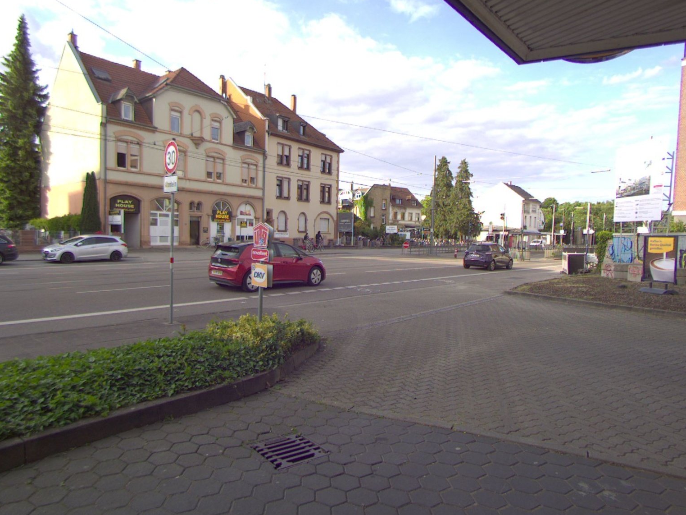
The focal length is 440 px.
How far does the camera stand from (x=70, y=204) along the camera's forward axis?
3456cm

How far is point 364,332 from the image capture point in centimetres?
804

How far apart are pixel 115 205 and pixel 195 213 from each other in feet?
23.5

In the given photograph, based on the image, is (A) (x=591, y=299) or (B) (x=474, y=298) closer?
(A) (x=591, y=299)

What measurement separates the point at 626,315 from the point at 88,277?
15.2 metres

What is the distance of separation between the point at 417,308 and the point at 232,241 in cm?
592

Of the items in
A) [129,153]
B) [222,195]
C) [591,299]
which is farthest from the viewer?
[222,195]

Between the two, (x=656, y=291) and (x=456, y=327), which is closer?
(x=456, y=327)

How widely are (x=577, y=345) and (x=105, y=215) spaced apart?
33.2 m

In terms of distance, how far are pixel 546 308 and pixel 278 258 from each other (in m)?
7.92

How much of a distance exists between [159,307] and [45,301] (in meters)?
2.69

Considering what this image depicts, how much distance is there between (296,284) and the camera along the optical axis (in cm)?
1504

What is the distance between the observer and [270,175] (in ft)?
148

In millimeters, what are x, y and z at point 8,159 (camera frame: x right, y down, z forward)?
(-29166, -8181, 37101)

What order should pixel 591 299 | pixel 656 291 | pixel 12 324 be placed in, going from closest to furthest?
pixel 12 324 → pixel 591 299 → pixel 656 291

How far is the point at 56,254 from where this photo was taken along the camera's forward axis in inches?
897

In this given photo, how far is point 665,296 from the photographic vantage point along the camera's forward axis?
10.9m

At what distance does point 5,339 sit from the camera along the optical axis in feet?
21.3

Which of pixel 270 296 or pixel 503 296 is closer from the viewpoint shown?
pixel 270 296

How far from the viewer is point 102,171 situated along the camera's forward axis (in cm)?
3168

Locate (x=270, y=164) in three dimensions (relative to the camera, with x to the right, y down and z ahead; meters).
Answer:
(-7.48, -9.13, 44.99)

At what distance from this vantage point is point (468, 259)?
2587 cm

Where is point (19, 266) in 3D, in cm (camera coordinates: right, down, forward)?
(-1409, 36, 1853)
